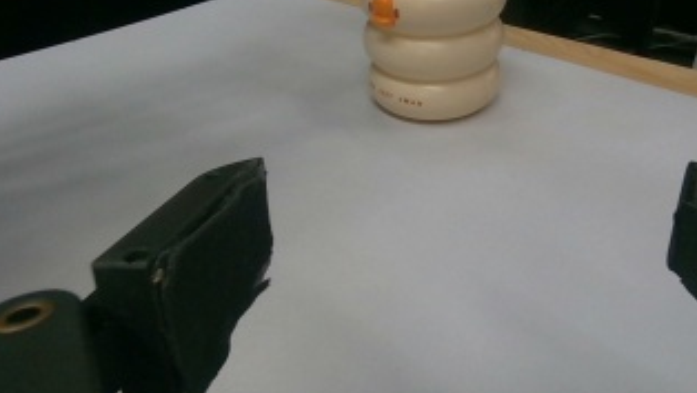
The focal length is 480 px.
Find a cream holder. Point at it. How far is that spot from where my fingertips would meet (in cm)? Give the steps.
Where the fingertips would meet: pixel (459, 187), depth ≈ 11.2 cm
Cream holder: pixel (433, 34), depth ≈ 30.9 cm
Forward = object depth - fingertip depth = 30.9 - 11.2 = 19.7 cm
Right of the fingertips ≈ -0.1 cm
Down from the fingertips ≈ -8.6 cm
Distance = sqrt(forward^2 + right^2 + down^2) = sqrt(19.7^2 + (-0.1)^2 + (-8.6)^2) = 21.5 cm
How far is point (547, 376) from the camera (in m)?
0.192
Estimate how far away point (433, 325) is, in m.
0.212
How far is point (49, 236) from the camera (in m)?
0.267
